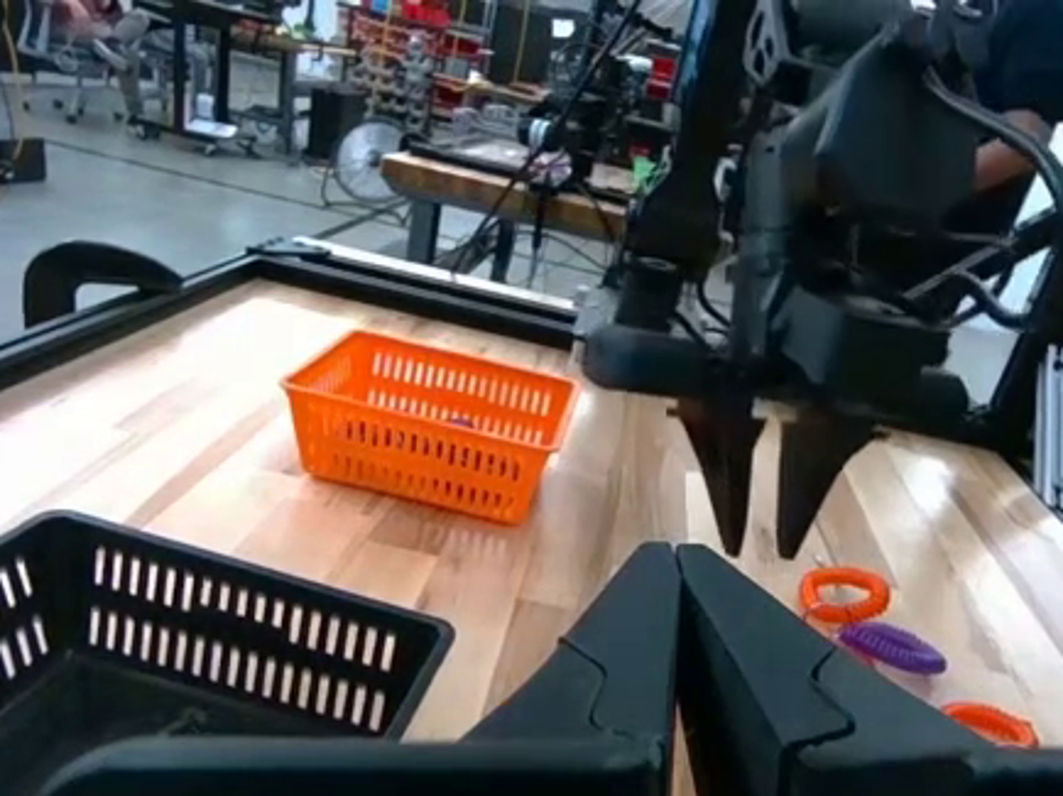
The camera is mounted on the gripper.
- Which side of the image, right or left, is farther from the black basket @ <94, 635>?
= right
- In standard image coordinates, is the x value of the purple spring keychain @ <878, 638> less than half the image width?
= no
